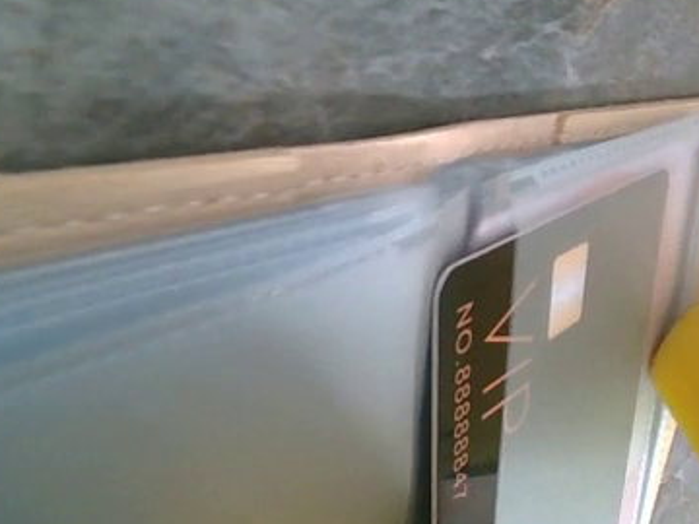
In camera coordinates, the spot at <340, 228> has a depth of 7.1 cm.
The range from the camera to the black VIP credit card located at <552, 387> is 10.3 cm.
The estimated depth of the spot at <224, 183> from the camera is 6.4 cm.
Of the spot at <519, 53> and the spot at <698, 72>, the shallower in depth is the spot at <519, 53>.
